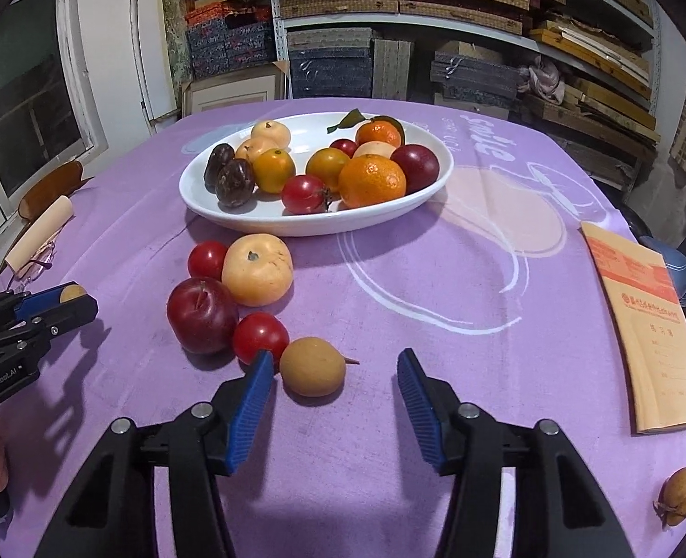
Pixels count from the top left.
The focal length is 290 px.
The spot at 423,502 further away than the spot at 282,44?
No.

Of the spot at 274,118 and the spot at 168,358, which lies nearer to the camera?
The spot at 168,358.

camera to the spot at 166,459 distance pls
5.5 cm.

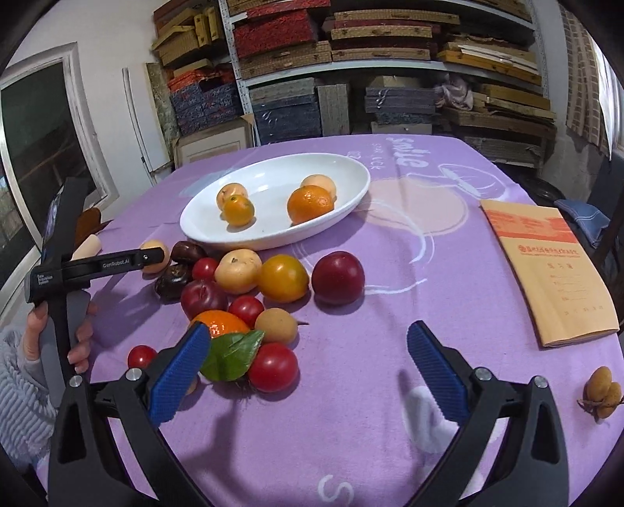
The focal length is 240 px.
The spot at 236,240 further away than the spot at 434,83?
No.

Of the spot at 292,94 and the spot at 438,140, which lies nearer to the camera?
The spot at 438,140.

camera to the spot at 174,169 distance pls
149.4 cm.

